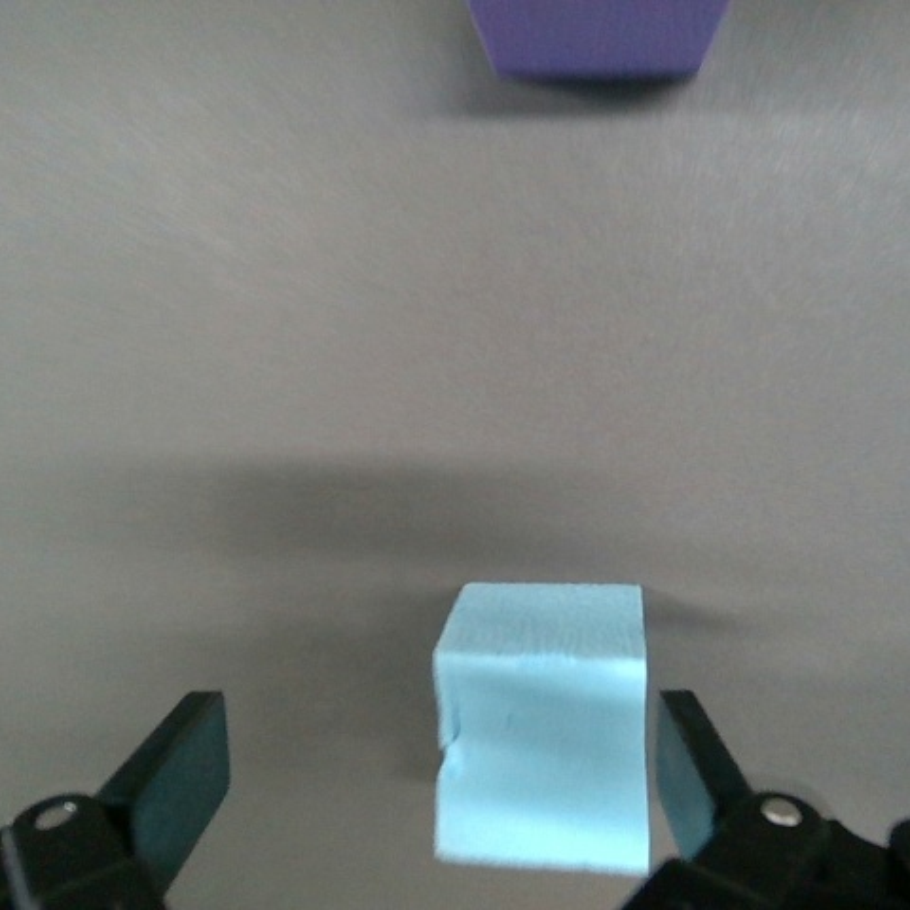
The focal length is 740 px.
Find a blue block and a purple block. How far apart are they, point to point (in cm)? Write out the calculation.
Blue block: at (545, 746), depth ≈ 18.8 cm
Purple block: at (598, 35), depth ≈ 18.7 cm
Gap across the image ≈ 18.3 cm
Depth gap = 18.8 − 18.7 = 0.1 cm
Distance = √(gap across the image² + depth gap²) = √(18.3² + 0.1²) = 18.3 cm
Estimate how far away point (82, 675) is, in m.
0.280
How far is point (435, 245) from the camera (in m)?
0.233
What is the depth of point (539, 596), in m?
0.235
